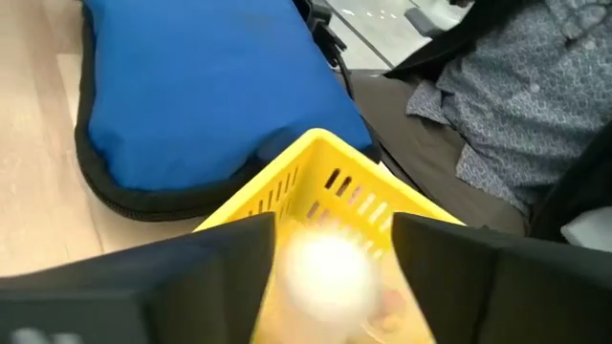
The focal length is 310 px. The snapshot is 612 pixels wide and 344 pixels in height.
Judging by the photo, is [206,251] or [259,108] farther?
[259,108]

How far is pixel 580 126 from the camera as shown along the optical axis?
1.721 feet

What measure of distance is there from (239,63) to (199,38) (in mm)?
26

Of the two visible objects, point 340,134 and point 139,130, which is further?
point 340,134

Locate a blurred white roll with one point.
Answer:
[325, 272]

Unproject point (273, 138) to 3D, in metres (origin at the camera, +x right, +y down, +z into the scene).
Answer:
(-0.019, -0.020, 0.169)

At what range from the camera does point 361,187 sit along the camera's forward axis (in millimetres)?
171

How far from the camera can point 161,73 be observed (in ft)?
0.524

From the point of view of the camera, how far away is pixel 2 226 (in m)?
0.144

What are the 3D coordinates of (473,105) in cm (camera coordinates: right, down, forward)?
(34.3, -14.4, 63.9)

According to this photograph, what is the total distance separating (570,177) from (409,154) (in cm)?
27.0

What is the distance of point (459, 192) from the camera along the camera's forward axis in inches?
22.56

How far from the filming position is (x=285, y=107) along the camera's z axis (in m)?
0.183

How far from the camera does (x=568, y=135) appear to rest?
53.8 centimetres

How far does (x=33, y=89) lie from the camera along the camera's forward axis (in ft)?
0.647

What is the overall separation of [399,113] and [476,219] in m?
0.268

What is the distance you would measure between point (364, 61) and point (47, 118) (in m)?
2.357

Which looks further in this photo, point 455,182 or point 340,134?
point 455,182
